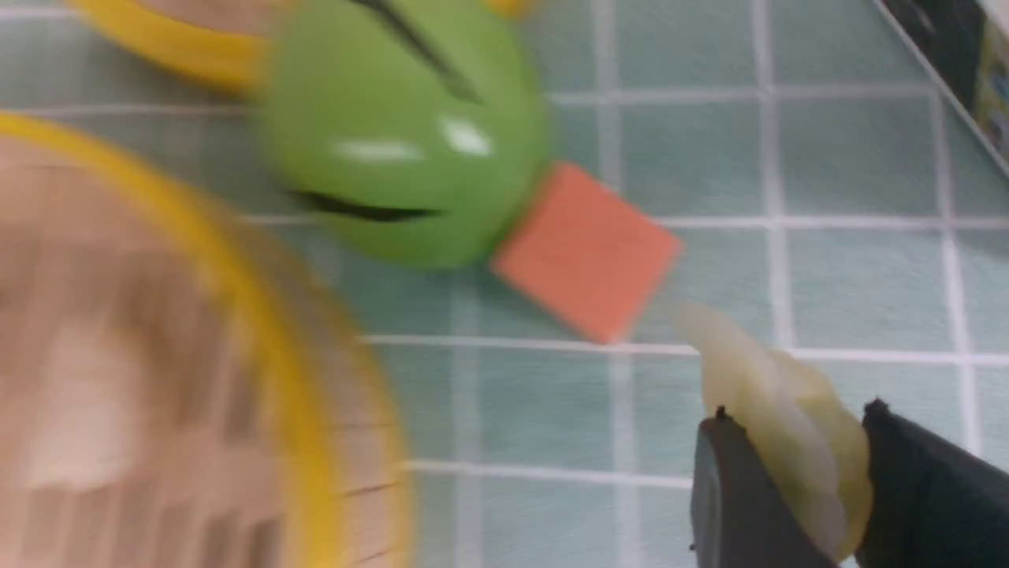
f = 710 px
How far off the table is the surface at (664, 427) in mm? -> 0
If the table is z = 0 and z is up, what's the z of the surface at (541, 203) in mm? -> 34
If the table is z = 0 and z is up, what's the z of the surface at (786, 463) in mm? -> 99
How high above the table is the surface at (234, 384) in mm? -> 31
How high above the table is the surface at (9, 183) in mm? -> 35
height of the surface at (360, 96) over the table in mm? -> 67
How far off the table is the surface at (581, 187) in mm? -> 32
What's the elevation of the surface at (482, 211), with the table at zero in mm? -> 41
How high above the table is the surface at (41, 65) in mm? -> 0
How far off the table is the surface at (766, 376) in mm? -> 89
